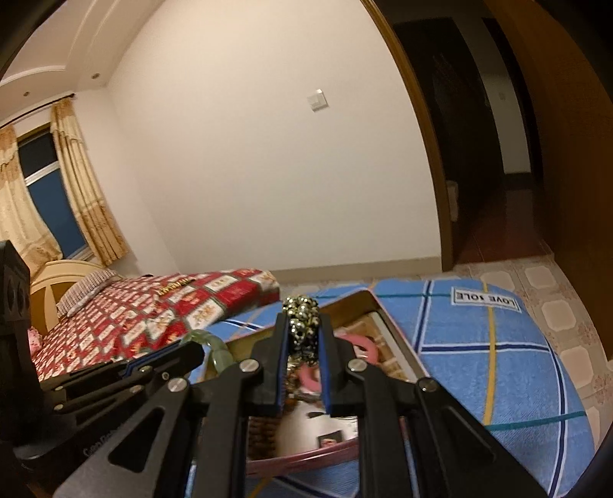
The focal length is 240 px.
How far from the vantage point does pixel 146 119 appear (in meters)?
1.43

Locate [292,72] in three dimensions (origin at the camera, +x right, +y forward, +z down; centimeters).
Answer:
(-3.4, 93.6, -99.2)

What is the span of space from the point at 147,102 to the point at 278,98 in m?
1.29

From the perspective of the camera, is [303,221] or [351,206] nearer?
[351,206]

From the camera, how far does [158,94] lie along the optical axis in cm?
125.7

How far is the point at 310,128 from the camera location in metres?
1.09

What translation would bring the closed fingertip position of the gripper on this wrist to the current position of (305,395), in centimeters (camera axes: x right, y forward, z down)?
(0.5, 6.9, 9.1)

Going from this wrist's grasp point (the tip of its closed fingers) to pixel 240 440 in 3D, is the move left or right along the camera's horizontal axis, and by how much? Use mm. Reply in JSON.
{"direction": "left", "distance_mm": 16}

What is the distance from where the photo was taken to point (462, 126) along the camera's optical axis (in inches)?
68.18

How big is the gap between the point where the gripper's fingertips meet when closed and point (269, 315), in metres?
0.22

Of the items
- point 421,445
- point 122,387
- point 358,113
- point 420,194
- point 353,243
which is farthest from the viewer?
point 353,243

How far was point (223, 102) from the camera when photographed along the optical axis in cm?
116.2

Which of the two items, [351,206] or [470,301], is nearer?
[470,301]

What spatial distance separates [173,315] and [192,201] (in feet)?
4.83

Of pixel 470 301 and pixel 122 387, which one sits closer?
pixel 122 387

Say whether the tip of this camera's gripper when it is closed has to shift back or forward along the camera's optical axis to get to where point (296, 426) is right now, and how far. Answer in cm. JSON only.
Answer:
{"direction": "forward", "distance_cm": 5.1}

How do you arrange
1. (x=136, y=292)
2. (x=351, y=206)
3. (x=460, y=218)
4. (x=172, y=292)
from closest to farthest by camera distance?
(x=172, y=292)
(x=136, y=292)
(x=351, y=206)
(x=460, y=218)

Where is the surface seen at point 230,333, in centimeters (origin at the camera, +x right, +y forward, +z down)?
(-10.4, 33.4, 10.8)

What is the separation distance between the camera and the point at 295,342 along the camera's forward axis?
10.9cm

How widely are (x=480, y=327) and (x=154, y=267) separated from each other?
258.5 cm

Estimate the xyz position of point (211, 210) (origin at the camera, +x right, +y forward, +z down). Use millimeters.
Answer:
(-661, 1659, -382)

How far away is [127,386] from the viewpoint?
0.276 feet

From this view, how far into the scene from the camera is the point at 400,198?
1101 millimetres

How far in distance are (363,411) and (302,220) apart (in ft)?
4.53

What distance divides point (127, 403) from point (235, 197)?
1564 mm

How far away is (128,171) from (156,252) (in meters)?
0.92

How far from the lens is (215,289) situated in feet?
1.85
